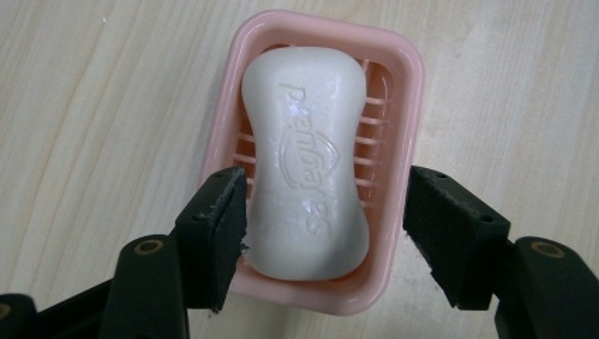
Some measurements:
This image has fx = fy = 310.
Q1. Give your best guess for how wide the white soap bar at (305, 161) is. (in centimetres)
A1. 3.7 centimetres

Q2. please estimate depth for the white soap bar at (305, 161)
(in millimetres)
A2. 112 millimetres

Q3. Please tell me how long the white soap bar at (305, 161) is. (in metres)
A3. 0.090 metres

